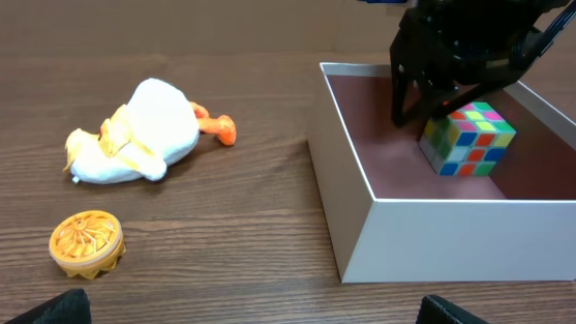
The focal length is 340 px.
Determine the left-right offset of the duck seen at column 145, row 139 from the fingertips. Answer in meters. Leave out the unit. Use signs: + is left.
0.099

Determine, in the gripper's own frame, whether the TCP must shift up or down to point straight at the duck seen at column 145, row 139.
down

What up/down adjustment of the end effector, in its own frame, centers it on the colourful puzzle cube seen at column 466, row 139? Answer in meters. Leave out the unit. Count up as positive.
-0.028

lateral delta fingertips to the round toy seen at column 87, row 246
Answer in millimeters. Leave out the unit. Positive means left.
123

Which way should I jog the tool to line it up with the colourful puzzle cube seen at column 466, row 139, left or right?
right

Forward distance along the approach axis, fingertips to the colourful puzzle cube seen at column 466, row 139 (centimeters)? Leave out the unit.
24.0

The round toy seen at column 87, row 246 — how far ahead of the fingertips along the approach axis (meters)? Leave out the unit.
0.130

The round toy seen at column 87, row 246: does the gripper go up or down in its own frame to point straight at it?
down

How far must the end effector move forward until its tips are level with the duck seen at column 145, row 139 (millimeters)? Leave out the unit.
220

